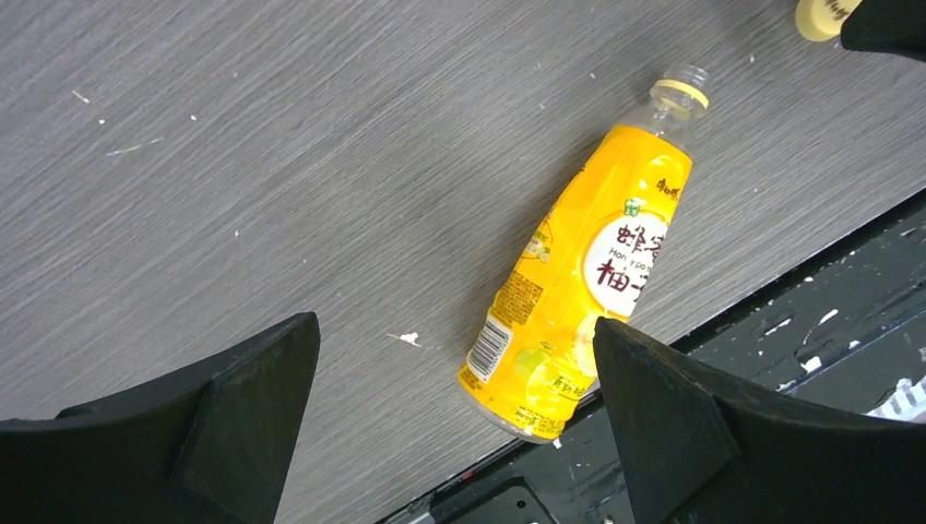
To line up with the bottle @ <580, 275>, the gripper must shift right.
